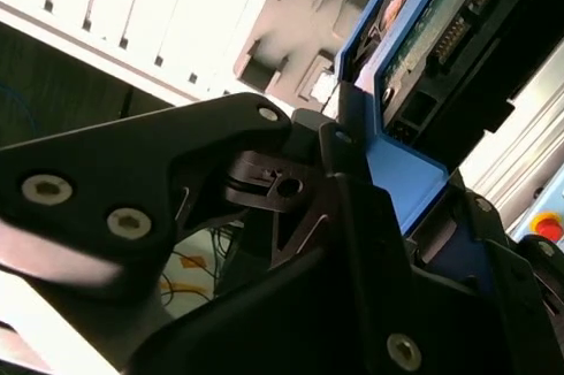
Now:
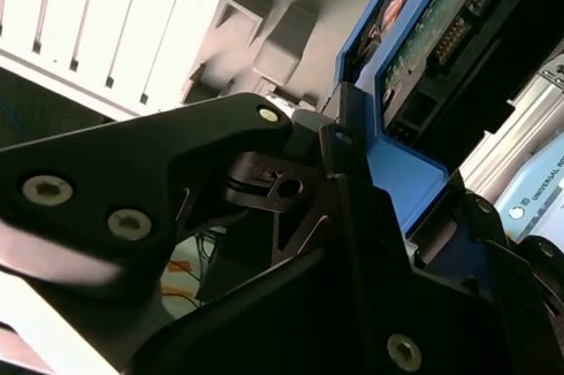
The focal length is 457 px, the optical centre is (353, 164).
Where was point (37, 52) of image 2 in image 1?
[87, 29]
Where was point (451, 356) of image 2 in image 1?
on the gripper
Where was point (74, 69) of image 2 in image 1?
[123, 47]
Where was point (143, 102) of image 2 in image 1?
[192, 82]
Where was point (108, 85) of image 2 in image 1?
[157, 64]
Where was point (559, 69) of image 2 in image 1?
out of view
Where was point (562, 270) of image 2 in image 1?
on the gripper
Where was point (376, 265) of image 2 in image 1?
on the gripper
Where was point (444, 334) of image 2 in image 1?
on the gripper
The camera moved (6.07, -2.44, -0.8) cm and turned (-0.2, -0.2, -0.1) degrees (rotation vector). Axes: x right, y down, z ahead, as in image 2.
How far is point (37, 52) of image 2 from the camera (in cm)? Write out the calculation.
Match in image 1: (87, 29)
Lens distortion: small
Corrected for the turn = (87, 29) rotated by (0.2, 0.2, 0.1) degrees = (89, 27)
Parallax in x = 89 - 37 = 52 px
Pixels from centre = 89 - 353 = -264 px
Depth = (focal length * move right - pixels from centre * move ahead) / parallax = (457 * 6.07 - (-264) * (-0.8)) / 52 = (2773.99 - 211.2) / 52 = 2562.79 / 52 = 49.3 cm
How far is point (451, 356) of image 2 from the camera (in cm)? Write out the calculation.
Match in image 1: it moves with the camera, so can't triangulate
Depth by eye ≈ 7.6 cm
